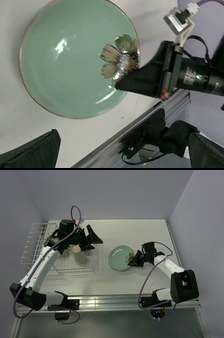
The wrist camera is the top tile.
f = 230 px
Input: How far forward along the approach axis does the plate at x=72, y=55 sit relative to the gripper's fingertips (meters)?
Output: The plate at x=72, y=55 lies ahead of the gripper tips, along the gripper axis, by 0.227 m.
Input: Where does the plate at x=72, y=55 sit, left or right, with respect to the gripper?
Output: Relative to the gripper, the plate at x=72, y=55 is on the left.
